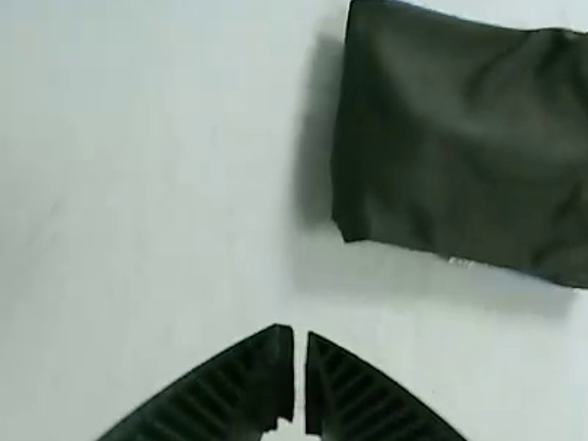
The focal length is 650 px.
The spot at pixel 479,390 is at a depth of 34 centimetres.
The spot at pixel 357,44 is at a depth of 36 centimetres.
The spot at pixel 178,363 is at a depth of 32 centimetres.
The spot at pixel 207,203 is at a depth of 36 centimetres.
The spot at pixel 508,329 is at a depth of 35 centimetres.
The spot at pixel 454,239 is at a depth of 32 centimetres.
